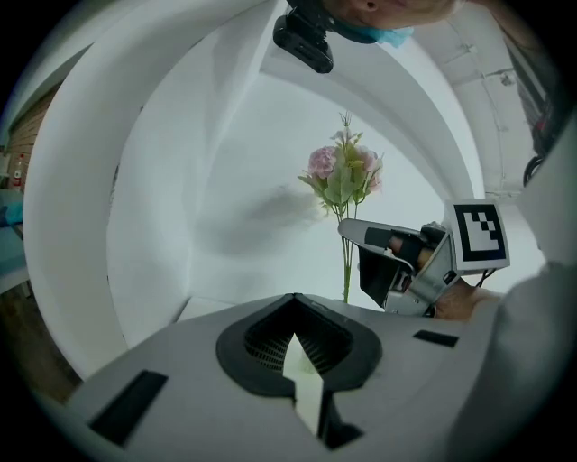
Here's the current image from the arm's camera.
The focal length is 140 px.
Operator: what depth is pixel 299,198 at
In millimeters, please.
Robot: roughly 288 mm
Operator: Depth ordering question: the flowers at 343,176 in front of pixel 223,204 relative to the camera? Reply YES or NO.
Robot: YES
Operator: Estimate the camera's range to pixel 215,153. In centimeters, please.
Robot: roughly 23.1 cm
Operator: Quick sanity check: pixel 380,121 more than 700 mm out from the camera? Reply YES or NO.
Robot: NO
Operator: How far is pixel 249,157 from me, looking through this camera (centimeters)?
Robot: roughly 25.0 cm
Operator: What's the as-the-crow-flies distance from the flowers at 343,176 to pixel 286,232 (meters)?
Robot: roughly 0.167 m
